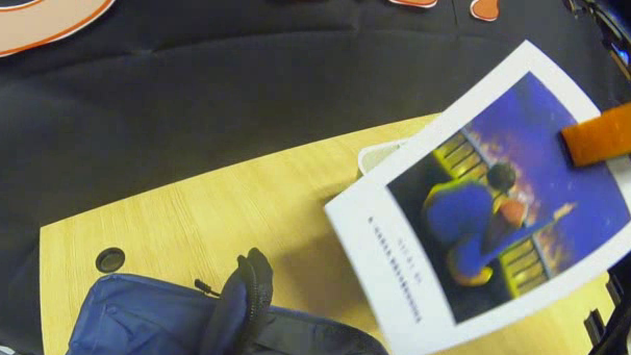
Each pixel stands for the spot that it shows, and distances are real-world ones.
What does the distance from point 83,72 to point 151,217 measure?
342 mm

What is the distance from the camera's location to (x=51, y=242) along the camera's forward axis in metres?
0.488

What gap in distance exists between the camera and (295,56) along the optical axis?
53.9 centimetres

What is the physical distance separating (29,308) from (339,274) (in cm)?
69.9

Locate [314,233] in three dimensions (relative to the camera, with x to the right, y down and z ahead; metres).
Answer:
(0.001, 0.113, 0.595)

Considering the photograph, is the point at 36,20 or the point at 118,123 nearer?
the point at 36,20

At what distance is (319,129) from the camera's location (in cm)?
74.5

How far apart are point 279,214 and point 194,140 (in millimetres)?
223

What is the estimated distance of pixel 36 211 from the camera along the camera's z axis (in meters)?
0.470

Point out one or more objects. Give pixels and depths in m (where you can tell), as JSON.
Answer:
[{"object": "blue schoolbag", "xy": [140, 339], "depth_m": 0.298}, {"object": "book", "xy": [487, 204]}, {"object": "wooden table", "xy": [192, 214], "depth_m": 0.589}]

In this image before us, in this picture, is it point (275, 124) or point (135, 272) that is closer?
point (135, 272)

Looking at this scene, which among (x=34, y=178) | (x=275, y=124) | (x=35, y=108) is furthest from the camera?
(x=275, y=124)

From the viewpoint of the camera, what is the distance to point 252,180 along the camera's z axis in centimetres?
67.5

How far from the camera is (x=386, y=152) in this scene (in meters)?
0.509

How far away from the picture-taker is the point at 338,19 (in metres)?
0.513

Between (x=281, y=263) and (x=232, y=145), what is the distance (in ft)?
0.922

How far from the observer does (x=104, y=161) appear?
1.630ft

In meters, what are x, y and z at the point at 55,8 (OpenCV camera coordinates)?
(-0.269, -0.253, 0.261)
